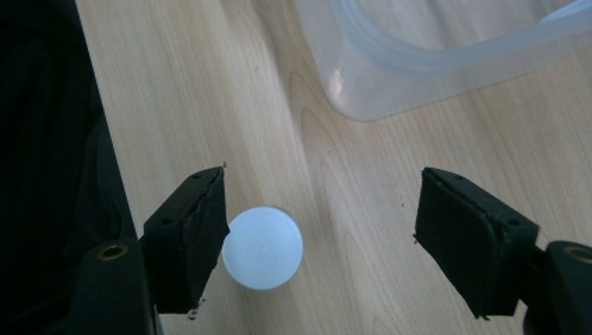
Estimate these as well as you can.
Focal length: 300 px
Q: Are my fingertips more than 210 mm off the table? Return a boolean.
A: False
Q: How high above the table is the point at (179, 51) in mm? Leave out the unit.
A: 0
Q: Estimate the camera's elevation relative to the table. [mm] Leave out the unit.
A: 206
